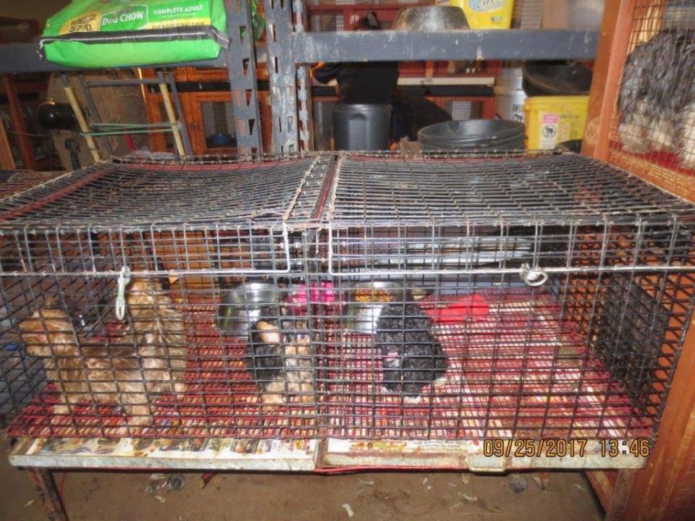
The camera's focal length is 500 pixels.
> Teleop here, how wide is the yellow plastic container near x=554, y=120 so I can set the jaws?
0.6 ft
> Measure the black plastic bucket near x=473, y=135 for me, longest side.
1.2 ft
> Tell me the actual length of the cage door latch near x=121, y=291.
0.3 ft
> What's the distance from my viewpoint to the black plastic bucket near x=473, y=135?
5.7 ft
